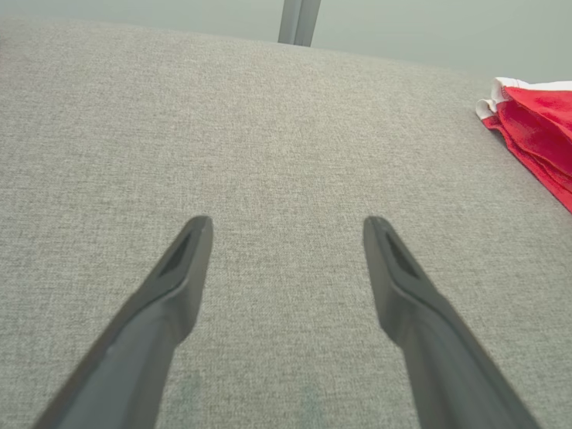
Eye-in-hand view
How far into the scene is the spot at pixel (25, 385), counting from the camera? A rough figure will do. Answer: approx. 0.13 m
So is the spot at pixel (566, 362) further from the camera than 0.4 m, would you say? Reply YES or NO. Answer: NO
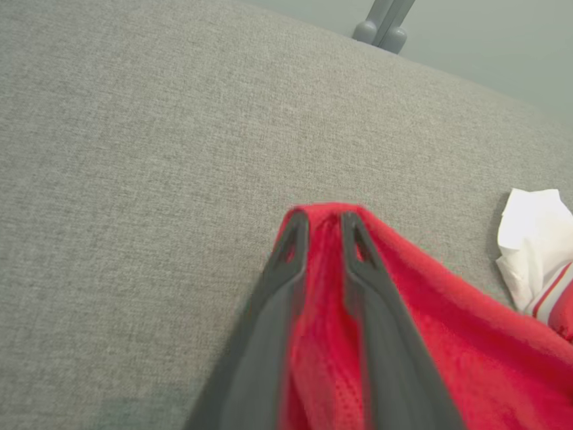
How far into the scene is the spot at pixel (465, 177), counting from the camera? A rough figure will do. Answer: approx. 0.22 m
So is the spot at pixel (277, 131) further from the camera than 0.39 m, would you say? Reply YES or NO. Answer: NO
